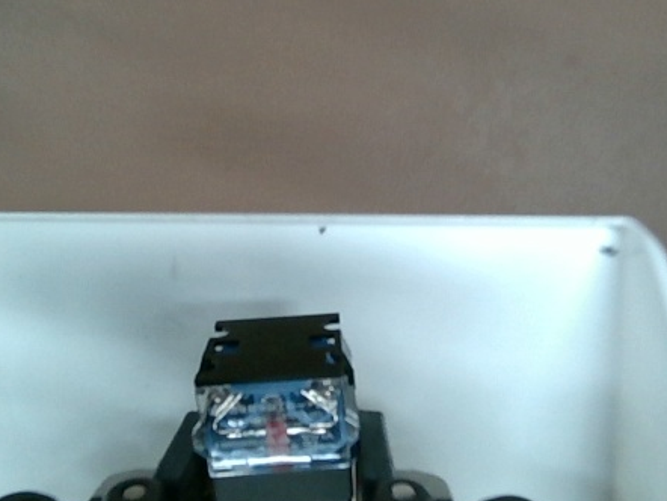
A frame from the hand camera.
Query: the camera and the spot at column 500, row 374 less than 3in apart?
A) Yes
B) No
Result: B
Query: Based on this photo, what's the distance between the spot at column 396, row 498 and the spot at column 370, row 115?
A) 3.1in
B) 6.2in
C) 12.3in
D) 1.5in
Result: C
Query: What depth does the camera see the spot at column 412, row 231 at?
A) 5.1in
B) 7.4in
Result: B
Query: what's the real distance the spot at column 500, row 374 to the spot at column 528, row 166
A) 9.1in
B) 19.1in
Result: A
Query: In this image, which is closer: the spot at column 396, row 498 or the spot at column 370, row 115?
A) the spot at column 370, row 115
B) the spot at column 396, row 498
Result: B
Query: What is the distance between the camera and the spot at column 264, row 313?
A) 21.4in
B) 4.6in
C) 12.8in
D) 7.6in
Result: D
